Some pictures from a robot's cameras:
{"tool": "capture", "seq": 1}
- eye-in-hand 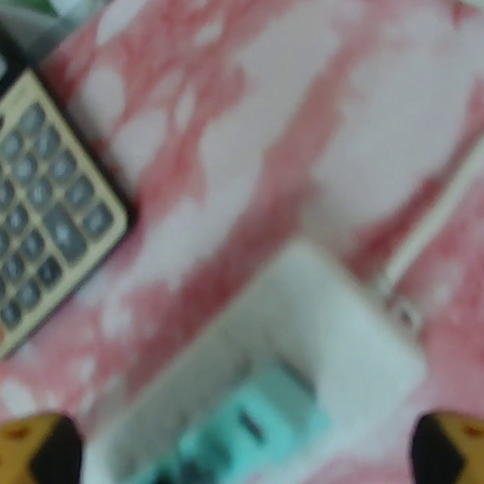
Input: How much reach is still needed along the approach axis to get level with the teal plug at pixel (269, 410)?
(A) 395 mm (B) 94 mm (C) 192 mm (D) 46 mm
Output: (D)
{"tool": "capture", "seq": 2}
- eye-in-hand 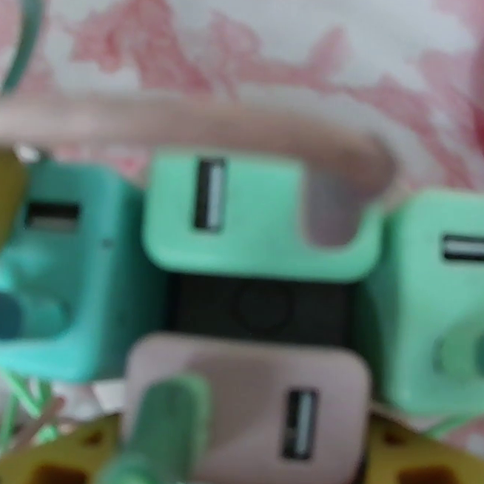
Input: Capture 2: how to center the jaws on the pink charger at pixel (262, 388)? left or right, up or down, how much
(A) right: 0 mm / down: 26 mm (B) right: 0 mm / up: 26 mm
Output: (B)
